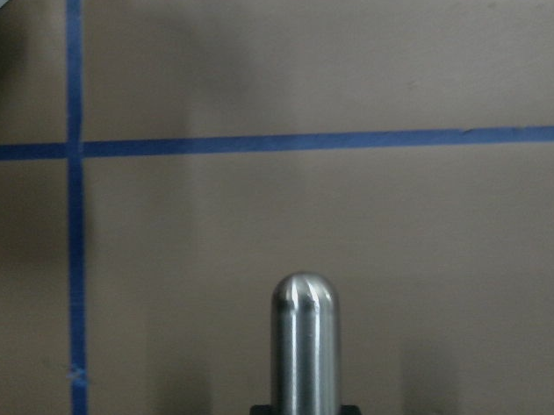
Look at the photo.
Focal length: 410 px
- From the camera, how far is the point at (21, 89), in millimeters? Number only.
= 251
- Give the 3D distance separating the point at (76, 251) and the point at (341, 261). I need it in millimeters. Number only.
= 157
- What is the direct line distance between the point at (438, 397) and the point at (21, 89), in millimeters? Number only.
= 308
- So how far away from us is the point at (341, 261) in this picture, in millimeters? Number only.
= 238
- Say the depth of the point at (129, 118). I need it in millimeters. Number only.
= 248
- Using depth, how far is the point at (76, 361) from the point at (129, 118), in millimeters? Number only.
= 147
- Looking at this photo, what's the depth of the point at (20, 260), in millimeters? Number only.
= 244
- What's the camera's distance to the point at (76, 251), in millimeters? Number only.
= 243
